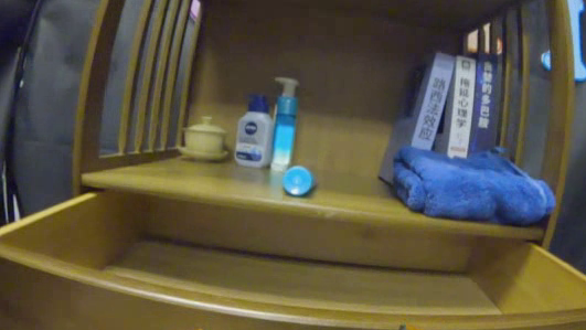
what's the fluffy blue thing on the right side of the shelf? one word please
towel
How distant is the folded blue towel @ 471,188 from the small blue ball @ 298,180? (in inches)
Looks like 7.2 inches.
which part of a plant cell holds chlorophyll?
the chloroplasts
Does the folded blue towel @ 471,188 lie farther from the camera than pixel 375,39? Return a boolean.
False
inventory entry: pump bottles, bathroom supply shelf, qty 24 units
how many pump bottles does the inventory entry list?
the entry lists 24 units.
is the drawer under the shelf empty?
yes, there's nothing to be seen inside the drawer.
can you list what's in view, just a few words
books, towel, bottles, lidded cup, open drawer
